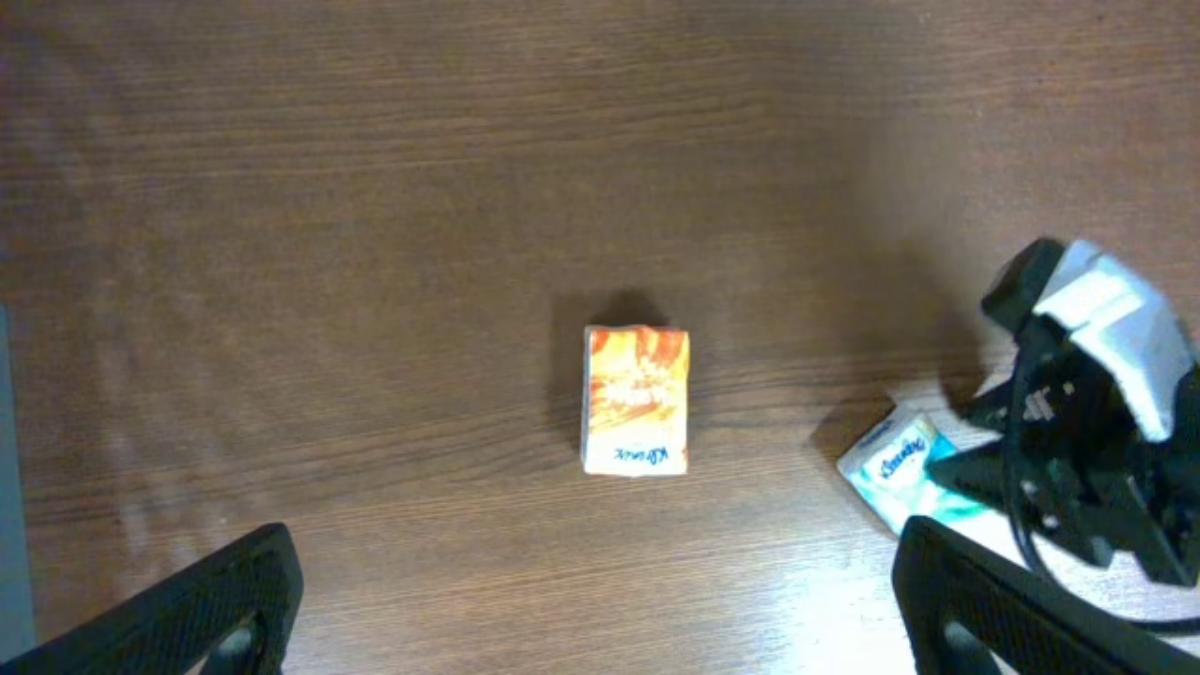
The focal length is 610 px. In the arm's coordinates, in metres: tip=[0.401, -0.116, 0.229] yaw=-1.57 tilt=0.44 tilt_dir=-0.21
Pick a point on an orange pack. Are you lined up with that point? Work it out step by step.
Orange pack: at (640, 357)
Going straight down, the gripper lands at: (557, 389)
Gap right in the image ≈ 0.041 m
Gap up in the image ≈ 0.020 m
Image right, in the arm's axes = (cos(yaw), sin(yaw)) = (cos(-1.57), sin(-1.57)) = (0.001, -1.000)
Image up, in the arm's axes = (-sin(yaw), cos(yaw)) = (1.000, 0.001)
Move = gap right × image right + gap up × image up = 0.041 × (0.001, -1.000) + 0.020 × (1.000, 0.001) = (0.020, -0.041) m
Target = tip + move = (0.401, -0.116) + (0.020, -0.041) = (0.421, -0.157) m
Length of the move = √(0.020² + (-0.041)²) = 0.046 m
Lined up (within 0.02 m)? 0.046 ≥ 0.02, so no
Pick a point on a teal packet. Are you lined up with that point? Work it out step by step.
Teal packet: at (882, 465)
Going straight down, the gripper lands at: (557, 389)
Gap right in the image ≈ 0.177 m
Gap up in the image ≈ -0.039 m
Image right, in the arm's axes = (cos(yaw), sin(yaw)) = (cos(-1.57), sin(-1.57)) = (0.001, -1.000)
Image up, in the arm's axes = (-sin(yaw), cos(yaw)) = (1.000, 0.001)
Move = gap right × image right + gap up × image up = 0.177 × (0.001, -1.000) + (-0.039) × (1.000, 0.001) = (-0.039, -0.177) m
Target = tip + move = (0.401, -0.116) + (-0.039, -0.177) = (0.362, -0.293) m
Length of the move = √((-0.039)² + (-0.177)²) = 0.181 m
Lined up (within 0.02 m)? 0.181 ≥ 0.02, so no
